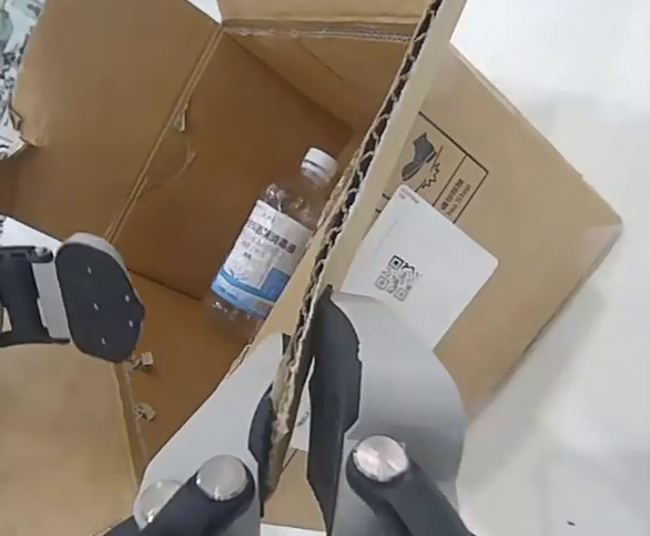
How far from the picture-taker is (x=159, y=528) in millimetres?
72

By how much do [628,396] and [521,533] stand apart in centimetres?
8.7

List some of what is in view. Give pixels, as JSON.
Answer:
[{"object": "clear water bottle", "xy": [273, 248]}]

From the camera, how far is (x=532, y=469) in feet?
0.876

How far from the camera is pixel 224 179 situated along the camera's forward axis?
0.431 meters

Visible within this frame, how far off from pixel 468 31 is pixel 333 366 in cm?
43.3

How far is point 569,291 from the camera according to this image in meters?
0.285

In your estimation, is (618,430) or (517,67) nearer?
(618,430)

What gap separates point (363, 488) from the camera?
78 millimetres

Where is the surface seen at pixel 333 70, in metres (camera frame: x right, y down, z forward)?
(0.001, -0.120, 0.344)

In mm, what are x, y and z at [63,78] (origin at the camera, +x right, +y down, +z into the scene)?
(-185, -131, 378)

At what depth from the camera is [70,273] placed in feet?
0.758

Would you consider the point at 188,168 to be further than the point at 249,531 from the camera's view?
Yes

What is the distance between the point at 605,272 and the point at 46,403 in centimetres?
33.0

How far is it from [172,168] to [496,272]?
266 mm

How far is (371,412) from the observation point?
0.092 meters

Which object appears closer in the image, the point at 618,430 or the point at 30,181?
the point at 618,430

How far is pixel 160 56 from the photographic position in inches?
15.42
